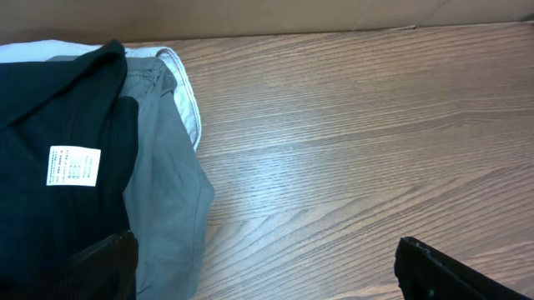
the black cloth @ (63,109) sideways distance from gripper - Left by 14.9 cm.
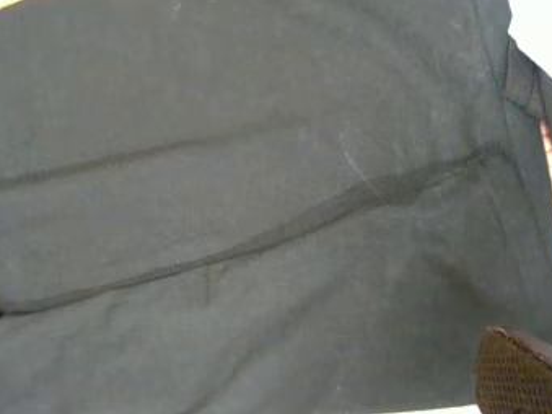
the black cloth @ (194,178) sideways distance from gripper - Left by 2.6 cm.
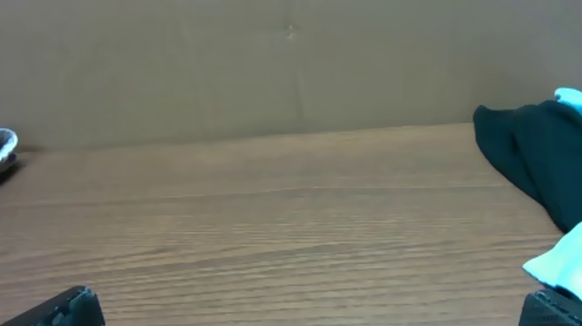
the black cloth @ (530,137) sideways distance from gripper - Right by 23.2 cm.
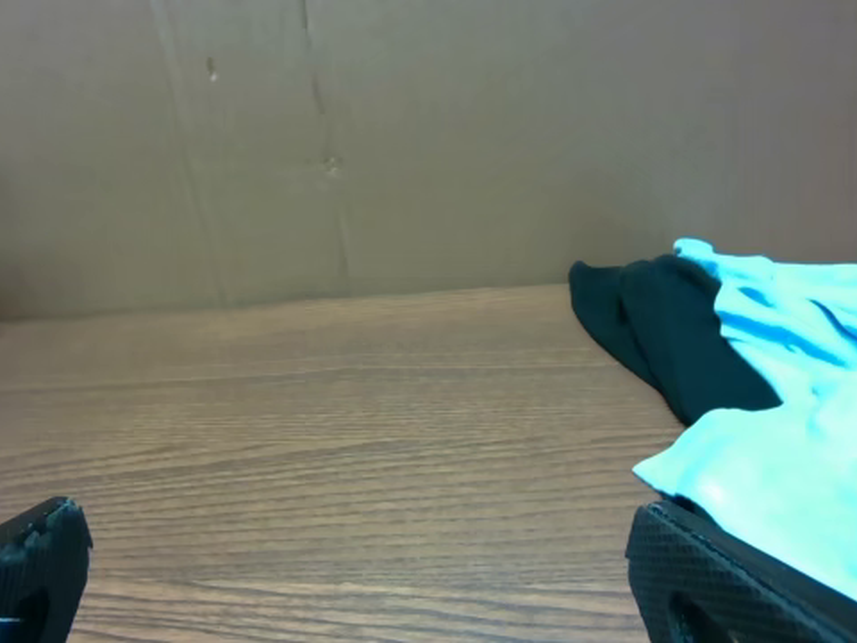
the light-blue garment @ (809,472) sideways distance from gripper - Right by 23.4 cm.
